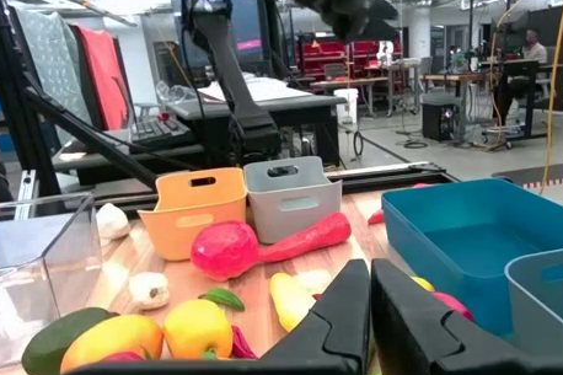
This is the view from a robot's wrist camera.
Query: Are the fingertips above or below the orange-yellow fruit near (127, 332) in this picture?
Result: above
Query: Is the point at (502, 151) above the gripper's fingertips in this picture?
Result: yes
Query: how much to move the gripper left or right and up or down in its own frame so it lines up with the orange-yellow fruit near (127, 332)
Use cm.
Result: left: 16.4, then down: 13.4
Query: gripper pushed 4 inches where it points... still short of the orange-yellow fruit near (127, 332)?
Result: yes
